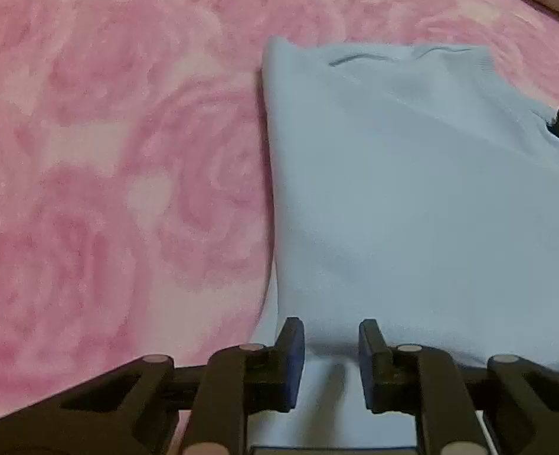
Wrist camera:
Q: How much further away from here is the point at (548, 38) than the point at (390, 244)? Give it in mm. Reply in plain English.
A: About 167mm further away.
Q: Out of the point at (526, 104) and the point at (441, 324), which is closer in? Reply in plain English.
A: The point at (441, 324), by the look of it.
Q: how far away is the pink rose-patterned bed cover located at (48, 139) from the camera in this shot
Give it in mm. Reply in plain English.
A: Maybe 225mm.
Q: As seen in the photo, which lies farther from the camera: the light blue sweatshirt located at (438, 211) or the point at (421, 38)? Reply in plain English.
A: Farther: the point at (421, 38)
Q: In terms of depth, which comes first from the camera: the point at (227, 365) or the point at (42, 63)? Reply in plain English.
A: The point at (227, 365) is closer to the camera.
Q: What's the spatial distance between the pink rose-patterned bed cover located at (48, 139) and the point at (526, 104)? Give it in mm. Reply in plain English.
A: Looks like 351mm.
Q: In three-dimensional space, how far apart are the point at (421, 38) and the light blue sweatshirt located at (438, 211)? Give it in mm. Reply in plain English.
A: Roughly 171mm in a straight line.
